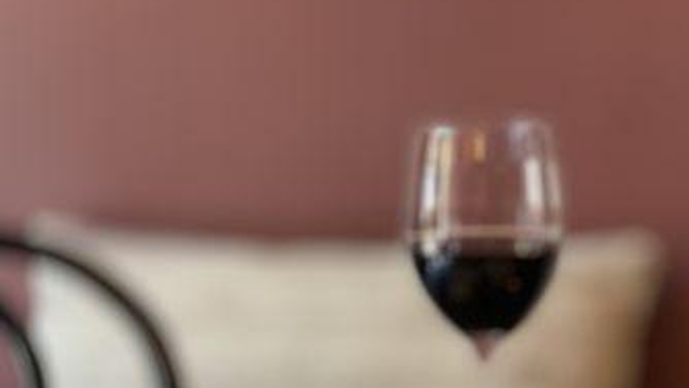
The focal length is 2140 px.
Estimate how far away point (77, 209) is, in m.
1.731
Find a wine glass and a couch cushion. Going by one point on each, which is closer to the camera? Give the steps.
Wine glass: pixel (485, 238), depth ≈ 123.8 cm
Couch cushion: pixel (329, 366), depth ≈ 163.7 cm
Comparison: 123.8 < 163.7
Closer to the camera: wine glass
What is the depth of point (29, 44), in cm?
169.5
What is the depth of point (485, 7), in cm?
166.7
